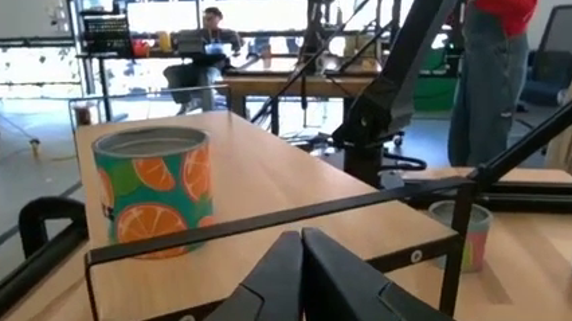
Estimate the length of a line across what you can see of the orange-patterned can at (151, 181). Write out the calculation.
Actual size ≈ 5.5 cm
Edges: (103, 190), (208, 171)
Size in the image = sqrt((208 - 103)^2 + (190 - 171)^2) = 107 px
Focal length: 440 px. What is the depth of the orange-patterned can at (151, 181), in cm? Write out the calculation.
Depth = focal length * actual size / size in the image = 440 * 5.5 / 107 = 22.6 cm
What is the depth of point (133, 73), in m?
3.833
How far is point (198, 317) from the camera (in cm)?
19.5
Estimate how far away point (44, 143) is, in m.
3.808
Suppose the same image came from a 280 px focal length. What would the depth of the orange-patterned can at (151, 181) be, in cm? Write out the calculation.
Depth = focal length * actual size / size in the image = 280 * 5.5 / 107 = 14.4 cm
